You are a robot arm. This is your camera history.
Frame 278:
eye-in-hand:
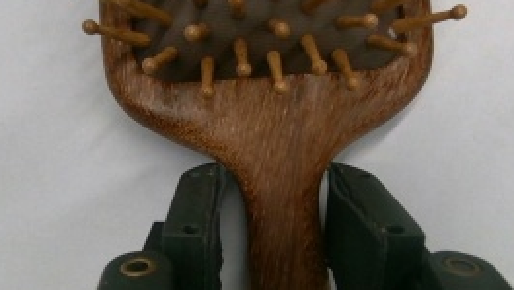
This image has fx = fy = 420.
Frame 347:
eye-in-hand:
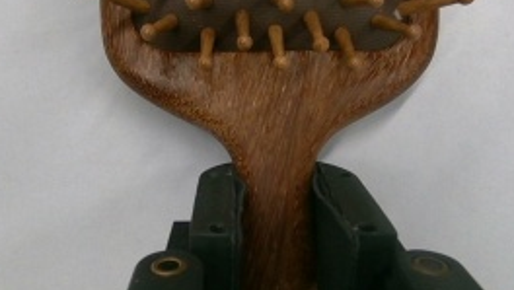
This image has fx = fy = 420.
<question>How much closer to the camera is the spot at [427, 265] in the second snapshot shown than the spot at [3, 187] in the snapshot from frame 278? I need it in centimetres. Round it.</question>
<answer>4 cm</answer>
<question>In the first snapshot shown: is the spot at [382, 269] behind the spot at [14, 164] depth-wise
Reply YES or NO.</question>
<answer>NO</answer>
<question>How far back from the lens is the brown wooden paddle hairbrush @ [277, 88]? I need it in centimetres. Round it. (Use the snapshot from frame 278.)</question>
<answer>9 cm</answer>
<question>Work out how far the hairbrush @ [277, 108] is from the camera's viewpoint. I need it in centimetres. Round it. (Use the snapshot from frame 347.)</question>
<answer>9 cm</answer>
